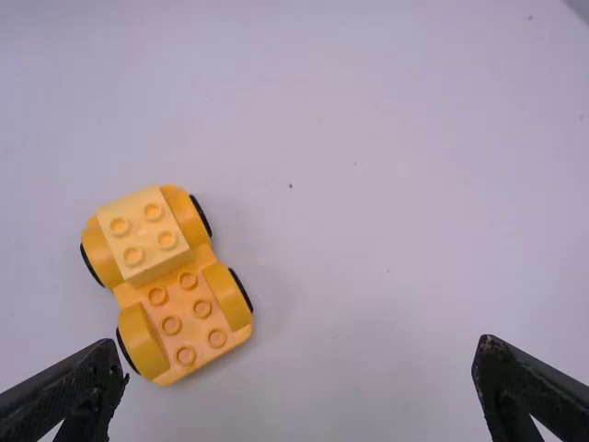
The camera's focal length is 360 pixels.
the car located at (176, 295) camera distance - 7 inches.
viewer distance to the lighter yellow brick located at (144, 233) - 7 inches.
more distant of the surface at (366, 408) / the surface at (183, 36) - The surface at (183, 36).
camera range to the surface at (282, 262) - 8 inches.
the surface at (303, 182)-the surface at (120, 396) closer to camera - The surface at (120, 396).
